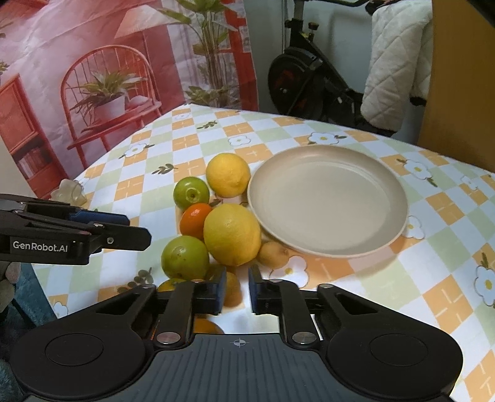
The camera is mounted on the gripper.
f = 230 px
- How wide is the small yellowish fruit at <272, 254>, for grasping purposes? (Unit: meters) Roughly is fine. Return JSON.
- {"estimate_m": 0.03}
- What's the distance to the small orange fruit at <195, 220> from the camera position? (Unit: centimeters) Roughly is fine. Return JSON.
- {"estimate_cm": 24}
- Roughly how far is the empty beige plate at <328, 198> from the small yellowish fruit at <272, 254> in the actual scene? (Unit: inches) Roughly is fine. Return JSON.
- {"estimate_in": 5}
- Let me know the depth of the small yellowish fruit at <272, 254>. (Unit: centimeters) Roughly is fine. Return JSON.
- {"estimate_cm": 21}
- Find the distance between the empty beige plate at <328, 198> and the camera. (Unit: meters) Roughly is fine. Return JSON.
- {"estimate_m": 0.27}
